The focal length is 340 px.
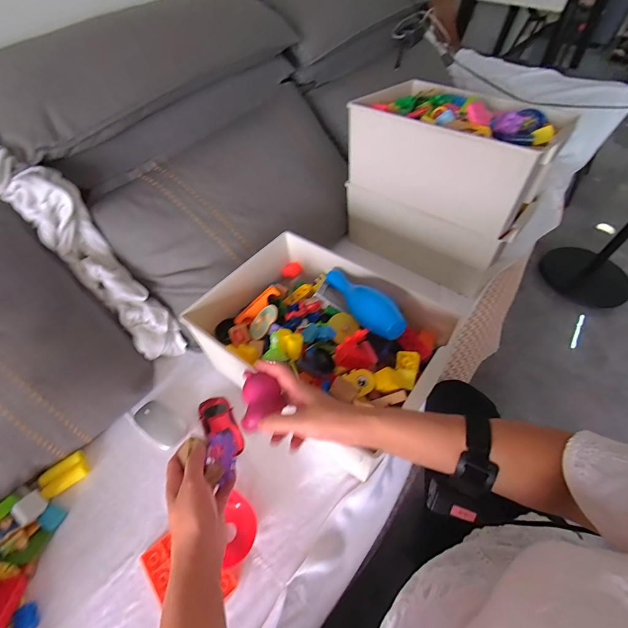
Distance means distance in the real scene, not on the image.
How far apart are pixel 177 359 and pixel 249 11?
2.769 feet

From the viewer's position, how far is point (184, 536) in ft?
1.09

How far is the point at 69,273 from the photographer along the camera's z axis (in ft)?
2.09

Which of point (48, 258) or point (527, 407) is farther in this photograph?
point (527, 407)

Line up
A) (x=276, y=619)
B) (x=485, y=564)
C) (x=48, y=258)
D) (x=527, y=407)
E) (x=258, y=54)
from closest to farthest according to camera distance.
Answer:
(x=485, y=564) < (x=276, y=619) < (x=48, y=258) < (x=258, y=54) < (x=527, y=407)

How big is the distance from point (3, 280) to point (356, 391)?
0.58m

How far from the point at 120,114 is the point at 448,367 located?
2.709 ft

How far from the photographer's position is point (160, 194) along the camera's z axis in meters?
0.70

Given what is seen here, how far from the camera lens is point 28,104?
567 mm

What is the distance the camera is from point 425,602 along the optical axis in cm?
38.2

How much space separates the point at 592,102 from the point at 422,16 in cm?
67.7

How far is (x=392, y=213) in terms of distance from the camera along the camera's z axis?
2.718ft

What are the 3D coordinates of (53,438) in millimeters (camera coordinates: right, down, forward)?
(-416, 199, 544)

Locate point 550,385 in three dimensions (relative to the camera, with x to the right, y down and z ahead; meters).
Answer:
(0.795, 0.240, 1.148)

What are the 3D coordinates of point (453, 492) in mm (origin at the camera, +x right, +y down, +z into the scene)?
(152, 195, 373)

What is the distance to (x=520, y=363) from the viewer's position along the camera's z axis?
1184 mm

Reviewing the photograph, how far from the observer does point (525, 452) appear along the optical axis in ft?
1.12

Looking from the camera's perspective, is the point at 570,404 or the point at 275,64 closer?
the point at 275,64

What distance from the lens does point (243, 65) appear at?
0.84m

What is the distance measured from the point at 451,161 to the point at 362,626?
0.98 meters

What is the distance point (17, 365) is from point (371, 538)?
2.008ft

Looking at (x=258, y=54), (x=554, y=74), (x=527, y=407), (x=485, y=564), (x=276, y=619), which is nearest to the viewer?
(x=485, y=564)

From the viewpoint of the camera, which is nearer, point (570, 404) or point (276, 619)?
point (276, 619)
